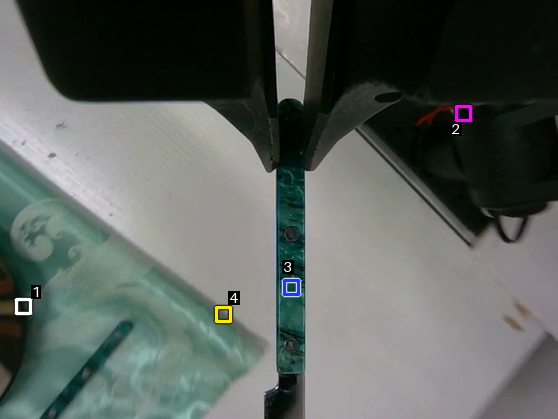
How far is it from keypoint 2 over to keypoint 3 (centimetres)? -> 19.9 centimetres
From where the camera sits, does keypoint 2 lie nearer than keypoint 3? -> No
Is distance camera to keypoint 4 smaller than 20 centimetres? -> No
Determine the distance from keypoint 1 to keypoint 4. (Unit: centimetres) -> 17.4 centimetres
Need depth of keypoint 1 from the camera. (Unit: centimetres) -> 29.8 centimetres
